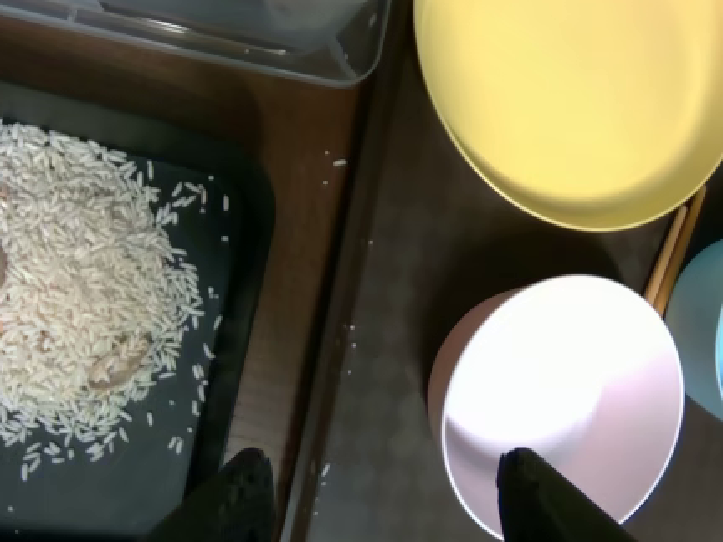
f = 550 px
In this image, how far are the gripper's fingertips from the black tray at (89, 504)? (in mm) 182 millimeters
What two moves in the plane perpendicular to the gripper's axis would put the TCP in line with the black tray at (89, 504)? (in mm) left 120 millimeters, then down 106 millimeters
